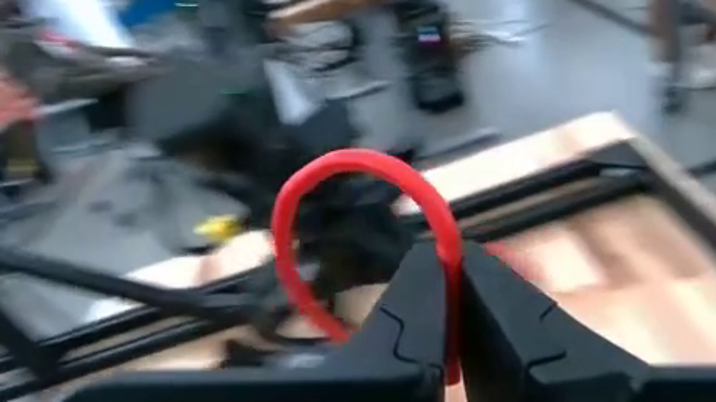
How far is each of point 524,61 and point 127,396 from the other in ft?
9.735

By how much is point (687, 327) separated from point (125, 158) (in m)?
3.792

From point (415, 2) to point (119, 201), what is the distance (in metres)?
2.048

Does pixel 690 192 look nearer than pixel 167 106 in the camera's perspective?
No

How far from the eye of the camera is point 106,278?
22.21 inches

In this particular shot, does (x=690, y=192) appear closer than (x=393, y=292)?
No

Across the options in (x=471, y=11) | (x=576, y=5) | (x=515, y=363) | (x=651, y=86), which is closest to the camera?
(x=515, y=363)

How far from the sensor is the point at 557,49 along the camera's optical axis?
271.0 centimetres

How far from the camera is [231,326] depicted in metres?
0.590

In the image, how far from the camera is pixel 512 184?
1.926 ft

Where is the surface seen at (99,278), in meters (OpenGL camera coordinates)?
(-0.274, -0.081, -0.561)

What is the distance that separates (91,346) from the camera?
64.7cm

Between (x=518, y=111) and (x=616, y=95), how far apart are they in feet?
1.420

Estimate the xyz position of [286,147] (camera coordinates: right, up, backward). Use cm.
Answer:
(-4.6, 3.5, -33.2)

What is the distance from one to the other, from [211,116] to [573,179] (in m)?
0.423

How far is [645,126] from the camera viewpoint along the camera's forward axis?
187.4 cm

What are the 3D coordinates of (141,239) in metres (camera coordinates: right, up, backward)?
(-1.070, -0.186, -2.597)

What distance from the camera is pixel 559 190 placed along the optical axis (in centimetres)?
55.8

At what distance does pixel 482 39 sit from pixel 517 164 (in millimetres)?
2805

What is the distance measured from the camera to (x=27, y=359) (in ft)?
2.015

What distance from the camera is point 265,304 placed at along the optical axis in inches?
23.08

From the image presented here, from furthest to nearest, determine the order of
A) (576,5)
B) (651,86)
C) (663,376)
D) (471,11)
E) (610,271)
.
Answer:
(471,11), (576,5), (651,86), (610,271), (663,376)

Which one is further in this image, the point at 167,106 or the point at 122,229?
the point at 122,229
